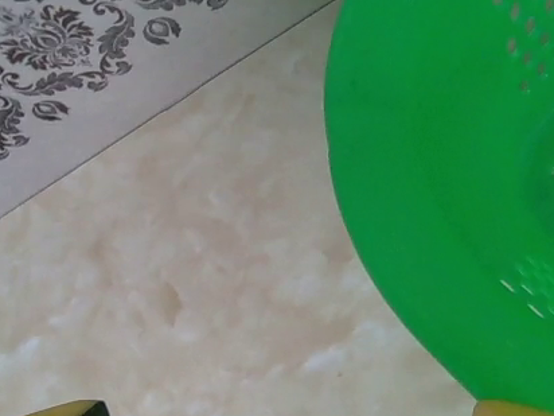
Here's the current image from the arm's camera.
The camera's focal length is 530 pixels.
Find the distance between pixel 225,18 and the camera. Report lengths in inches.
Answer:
Its depth is about 8.2 inches.
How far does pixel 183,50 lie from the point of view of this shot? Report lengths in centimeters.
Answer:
I'd say 21.7 centimeters.
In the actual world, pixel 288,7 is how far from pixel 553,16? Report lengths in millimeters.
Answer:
102 millimeters or so.
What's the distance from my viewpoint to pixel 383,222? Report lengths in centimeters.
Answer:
The depth is 10.3 centimeters.
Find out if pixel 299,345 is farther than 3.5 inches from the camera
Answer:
Yes.
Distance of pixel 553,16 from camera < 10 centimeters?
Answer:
No.
